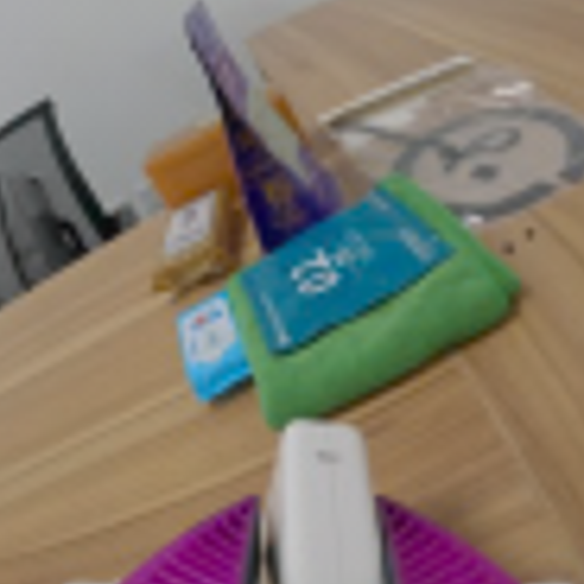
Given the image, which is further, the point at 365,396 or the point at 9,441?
the point at 9,441

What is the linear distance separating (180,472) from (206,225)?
0.701 feet

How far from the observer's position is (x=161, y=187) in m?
0.510

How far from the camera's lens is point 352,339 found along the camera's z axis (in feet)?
0.941

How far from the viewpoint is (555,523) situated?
190 mm

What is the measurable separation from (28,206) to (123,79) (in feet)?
2.115

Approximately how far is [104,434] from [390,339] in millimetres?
210

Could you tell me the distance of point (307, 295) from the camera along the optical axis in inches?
12.79

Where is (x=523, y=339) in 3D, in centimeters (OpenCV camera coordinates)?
(11.8, 2.5, 26.7)

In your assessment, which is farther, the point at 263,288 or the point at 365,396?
the point at 263,288

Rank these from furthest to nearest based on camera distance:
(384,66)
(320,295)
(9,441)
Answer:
(384,66) > (9,441) > (320,295)

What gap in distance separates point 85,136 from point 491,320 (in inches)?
60.59

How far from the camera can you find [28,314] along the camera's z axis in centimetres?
57.5

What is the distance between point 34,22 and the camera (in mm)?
1330

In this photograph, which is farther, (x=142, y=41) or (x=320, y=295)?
(x=142, y=41)

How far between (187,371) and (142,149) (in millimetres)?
1406

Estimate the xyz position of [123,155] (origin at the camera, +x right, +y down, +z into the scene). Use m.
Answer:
(-0.513, -0.413, 1.603)

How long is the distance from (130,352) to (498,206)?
0.965ft

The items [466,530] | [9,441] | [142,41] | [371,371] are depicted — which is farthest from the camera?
[142,41]

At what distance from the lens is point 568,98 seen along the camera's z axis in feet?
1.392

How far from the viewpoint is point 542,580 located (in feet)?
0.574

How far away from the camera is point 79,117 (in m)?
1.513

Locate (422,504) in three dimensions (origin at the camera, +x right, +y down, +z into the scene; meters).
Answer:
(0.056, 0.093, 0.226)
